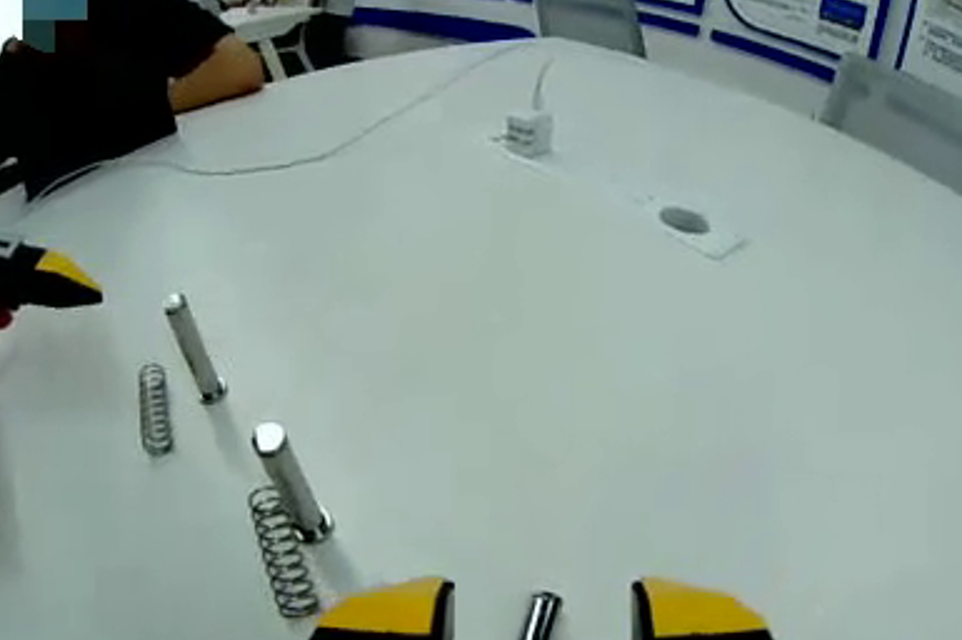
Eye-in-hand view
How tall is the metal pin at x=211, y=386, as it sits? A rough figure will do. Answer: roughly 6 centimeters
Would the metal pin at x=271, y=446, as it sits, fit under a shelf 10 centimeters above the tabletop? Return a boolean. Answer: true
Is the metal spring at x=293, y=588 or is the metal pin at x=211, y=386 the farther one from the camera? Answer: the metal pin
